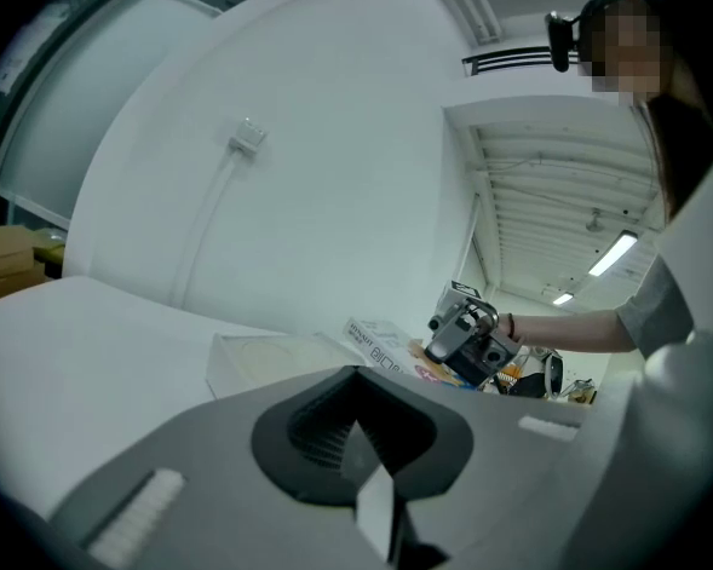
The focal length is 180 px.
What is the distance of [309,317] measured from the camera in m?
0.710

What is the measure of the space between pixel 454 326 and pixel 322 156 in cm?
65.9

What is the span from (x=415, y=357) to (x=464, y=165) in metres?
1.937

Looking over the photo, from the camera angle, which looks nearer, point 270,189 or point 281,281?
point 270,189

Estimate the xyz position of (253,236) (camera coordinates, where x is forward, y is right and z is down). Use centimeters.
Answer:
(49.5, -31.0, -14.4)

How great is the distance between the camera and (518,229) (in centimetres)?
219.2

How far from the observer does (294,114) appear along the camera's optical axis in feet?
1.441

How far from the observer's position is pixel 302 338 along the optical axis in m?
0.364

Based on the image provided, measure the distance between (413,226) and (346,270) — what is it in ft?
1.757

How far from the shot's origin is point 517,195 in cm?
165.8

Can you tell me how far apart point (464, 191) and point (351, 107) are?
142.2cm

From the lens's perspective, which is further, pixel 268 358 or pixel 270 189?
pixel 270 189

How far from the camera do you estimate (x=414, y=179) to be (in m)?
0.922

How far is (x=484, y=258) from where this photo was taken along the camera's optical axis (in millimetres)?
3161

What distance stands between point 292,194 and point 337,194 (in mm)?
179

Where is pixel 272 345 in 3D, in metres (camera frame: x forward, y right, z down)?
(0.285, -0.140, 0.103)

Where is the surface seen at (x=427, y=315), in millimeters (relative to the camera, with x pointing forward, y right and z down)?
(1527, 621, 267)

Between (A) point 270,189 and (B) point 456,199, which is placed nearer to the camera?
(A) point 270,189

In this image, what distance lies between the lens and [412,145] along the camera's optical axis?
836mm

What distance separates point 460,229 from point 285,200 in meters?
1.675

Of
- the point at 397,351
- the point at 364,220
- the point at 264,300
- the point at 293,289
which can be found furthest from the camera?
the point at 364,220

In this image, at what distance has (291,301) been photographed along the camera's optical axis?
25.15 inches

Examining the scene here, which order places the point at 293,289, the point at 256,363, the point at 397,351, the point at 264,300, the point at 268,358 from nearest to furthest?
the point at 397,351
the point at 256,363
the point at 268,358
the point at 264,300
the point at 293,289
